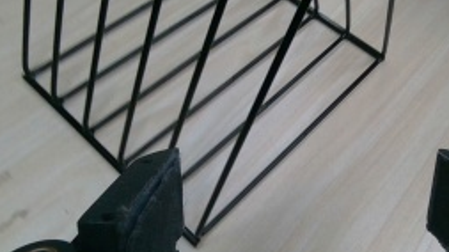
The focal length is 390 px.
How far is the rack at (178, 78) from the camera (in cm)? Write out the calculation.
Real size ≈ 20.9 cm
Edge pixels: (38, 91), (352, 91)
Size in the image = 352 - 38 = 314 px
Distance = focal length * real size / size in the image = 390 * 20.9 / 314 = 26.0 cm
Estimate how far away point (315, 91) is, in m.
0.27
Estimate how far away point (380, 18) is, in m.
0.32
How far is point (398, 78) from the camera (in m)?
0.28
